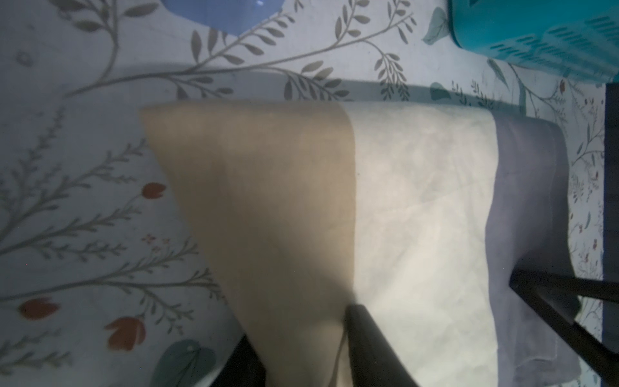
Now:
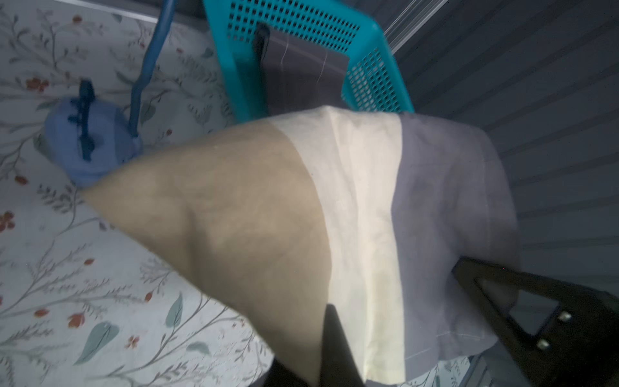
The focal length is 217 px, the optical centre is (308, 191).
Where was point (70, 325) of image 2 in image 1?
[112, 344]
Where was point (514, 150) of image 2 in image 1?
out of view
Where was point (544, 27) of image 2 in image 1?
out of view
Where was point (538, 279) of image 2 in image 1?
moved
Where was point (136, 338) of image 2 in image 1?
hidden
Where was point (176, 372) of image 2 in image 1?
out of view
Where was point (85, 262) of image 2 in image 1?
[145, 191]
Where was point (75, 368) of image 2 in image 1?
out of view
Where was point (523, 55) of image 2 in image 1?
out of view
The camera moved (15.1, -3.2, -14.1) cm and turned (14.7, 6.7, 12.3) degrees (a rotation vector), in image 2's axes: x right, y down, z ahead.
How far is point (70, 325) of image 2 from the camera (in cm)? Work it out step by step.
Match in image 1: (112, 344)
Lens distortion: small, but non-square pixels can throw off triangulation
Depth ≈ 19.1 cm
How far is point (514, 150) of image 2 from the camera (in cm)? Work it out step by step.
Match in image 1: out of view, so can't triangulate
Depth ≈ 40.0 cm
